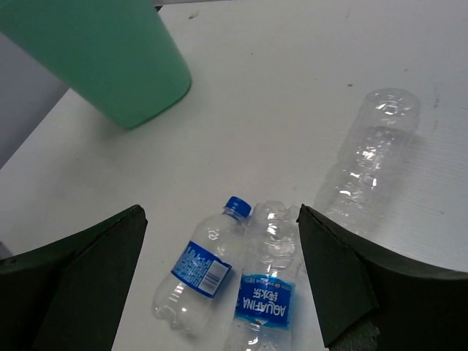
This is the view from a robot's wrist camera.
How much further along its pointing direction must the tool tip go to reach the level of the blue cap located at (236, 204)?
Approximately 11.4 cm.
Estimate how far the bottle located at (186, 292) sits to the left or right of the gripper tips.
Close to 4.5 cm to the left.
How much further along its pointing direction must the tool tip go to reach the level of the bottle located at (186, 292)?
Around 1.7 cm to go.
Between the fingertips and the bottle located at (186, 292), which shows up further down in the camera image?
The bottle located at (186, 292) is further down in the camera image.
